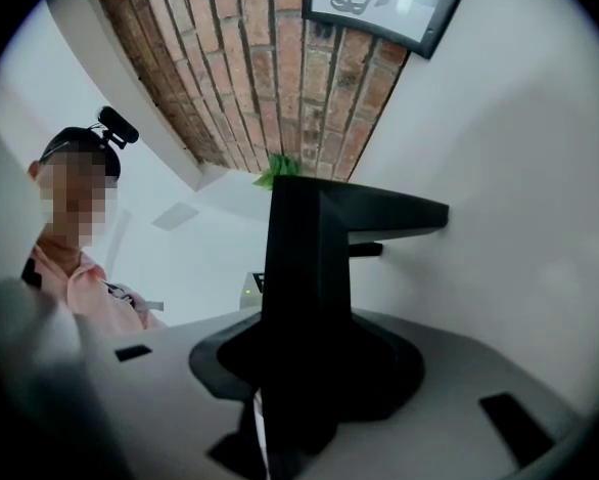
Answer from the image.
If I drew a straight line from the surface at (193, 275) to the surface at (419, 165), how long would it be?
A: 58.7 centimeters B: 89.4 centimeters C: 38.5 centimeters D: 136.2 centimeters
B
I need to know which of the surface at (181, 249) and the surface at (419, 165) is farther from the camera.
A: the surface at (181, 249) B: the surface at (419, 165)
A
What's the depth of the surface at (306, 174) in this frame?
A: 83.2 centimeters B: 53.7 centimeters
B
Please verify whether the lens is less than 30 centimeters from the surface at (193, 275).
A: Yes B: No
B
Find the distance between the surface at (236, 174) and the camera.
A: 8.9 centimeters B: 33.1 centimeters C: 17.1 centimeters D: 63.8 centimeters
D
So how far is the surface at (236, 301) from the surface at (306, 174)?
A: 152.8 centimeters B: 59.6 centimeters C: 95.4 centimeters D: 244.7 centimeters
B
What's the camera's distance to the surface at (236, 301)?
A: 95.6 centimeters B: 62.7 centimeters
B
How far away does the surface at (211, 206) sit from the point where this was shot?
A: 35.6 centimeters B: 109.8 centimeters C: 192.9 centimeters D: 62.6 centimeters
D
